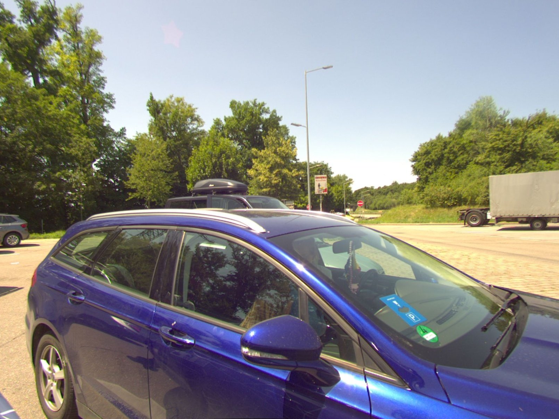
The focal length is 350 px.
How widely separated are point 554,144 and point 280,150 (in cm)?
3174

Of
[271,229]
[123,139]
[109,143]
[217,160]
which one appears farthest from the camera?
[123,139]

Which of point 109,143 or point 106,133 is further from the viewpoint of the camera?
point 109,143

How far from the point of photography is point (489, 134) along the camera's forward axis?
39.1 metres

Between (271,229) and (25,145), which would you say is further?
(25,145)

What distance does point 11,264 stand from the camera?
10.0 m

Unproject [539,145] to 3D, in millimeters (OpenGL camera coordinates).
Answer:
(25507, 6102, -36215)

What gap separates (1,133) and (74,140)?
16.7 ft

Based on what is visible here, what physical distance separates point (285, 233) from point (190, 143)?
158ft

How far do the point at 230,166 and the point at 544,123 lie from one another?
35029mm

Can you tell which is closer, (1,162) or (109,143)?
(1,162)

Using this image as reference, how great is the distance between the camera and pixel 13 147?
2441 centimetres

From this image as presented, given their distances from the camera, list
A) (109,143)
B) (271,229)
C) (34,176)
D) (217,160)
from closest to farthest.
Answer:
1. (271,229)
2. (34,176)
3. (217,160)
4. (109,143)

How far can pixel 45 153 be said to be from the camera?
79.6 feet

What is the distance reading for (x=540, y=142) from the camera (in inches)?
1474

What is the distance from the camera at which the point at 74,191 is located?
2835 cm

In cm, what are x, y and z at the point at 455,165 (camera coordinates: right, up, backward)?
(2227, 542, -4602)

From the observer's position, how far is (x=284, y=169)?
24606 millimetres

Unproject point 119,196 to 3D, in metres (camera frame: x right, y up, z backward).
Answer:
(-17.73, 1.40, -37.34)

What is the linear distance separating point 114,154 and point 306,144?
2335 cm

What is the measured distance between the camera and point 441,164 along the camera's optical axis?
158 ft

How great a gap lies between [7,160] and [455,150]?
159 feet

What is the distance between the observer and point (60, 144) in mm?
26011
